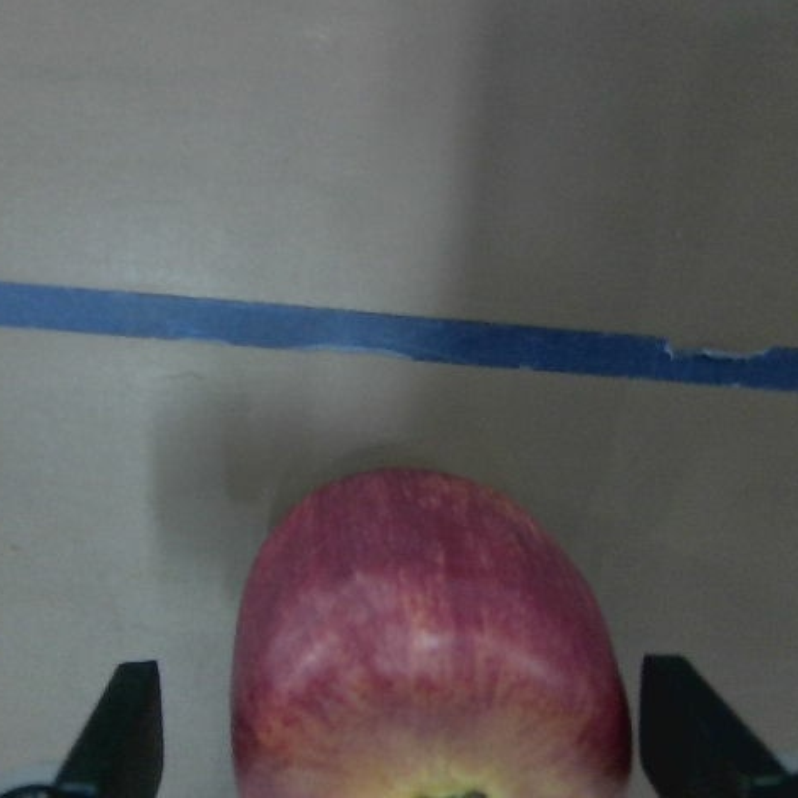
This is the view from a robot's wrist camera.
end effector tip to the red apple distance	3.9 centimeters
